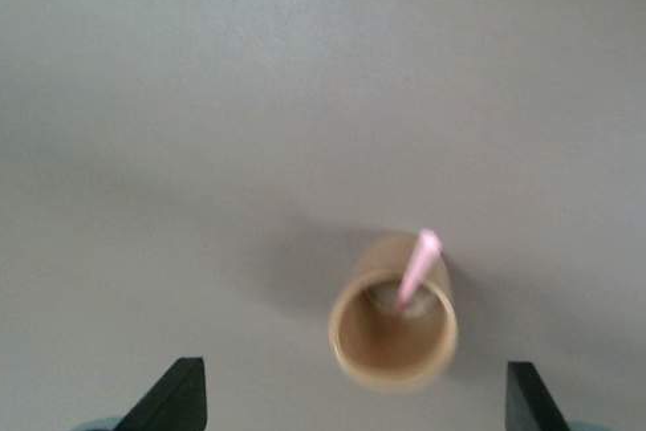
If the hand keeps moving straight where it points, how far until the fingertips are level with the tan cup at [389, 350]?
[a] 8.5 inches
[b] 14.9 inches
[a] 8.5 inches
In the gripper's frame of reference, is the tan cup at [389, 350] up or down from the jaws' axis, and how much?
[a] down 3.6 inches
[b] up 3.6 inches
[a] down 3.6 inches
